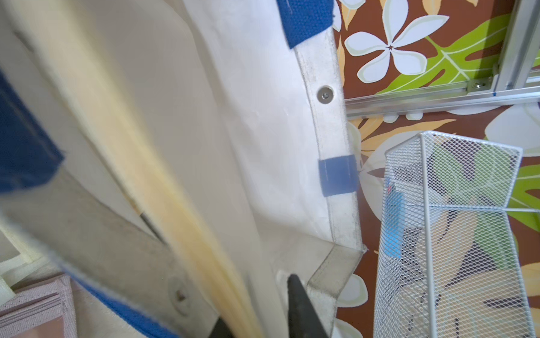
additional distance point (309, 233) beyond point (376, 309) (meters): 0.06
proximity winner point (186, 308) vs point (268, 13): point (186, 308)
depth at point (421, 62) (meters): 0.36
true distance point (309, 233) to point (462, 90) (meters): 0.37
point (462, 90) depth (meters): 0.35
